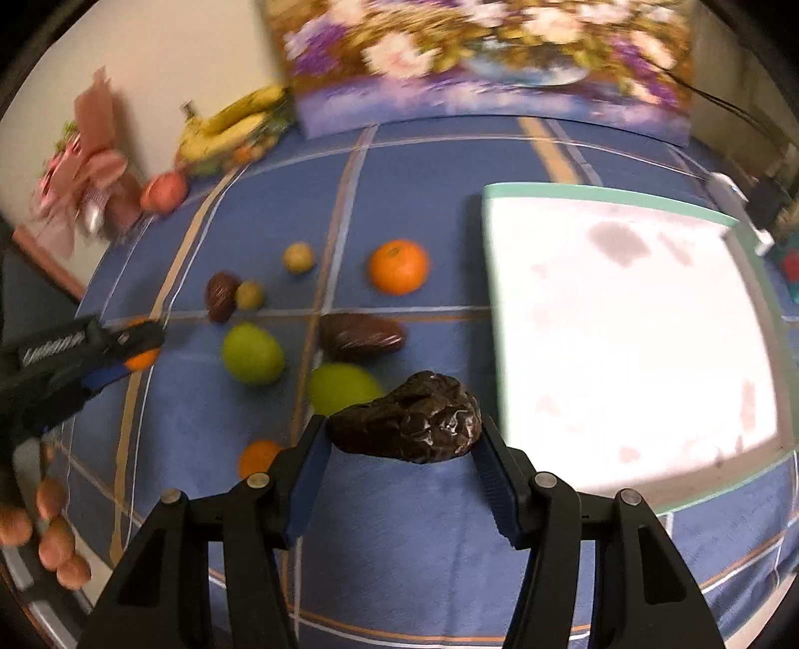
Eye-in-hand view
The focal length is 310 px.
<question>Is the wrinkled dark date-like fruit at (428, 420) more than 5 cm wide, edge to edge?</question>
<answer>Nope</answer>
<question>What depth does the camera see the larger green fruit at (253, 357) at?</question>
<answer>It's roughly 17.9 cm from the lens.</answer>
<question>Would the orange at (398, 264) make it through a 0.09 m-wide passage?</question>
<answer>Yep</answer>
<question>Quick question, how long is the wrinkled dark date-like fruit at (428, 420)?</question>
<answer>About 4.4 cm.</answer>
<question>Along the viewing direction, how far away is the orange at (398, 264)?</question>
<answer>Roughly 18.9 cm.</answer>
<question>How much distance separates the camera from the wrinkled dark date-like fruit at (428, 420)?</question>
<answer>Its depth is about 9.1 cm.</answer>
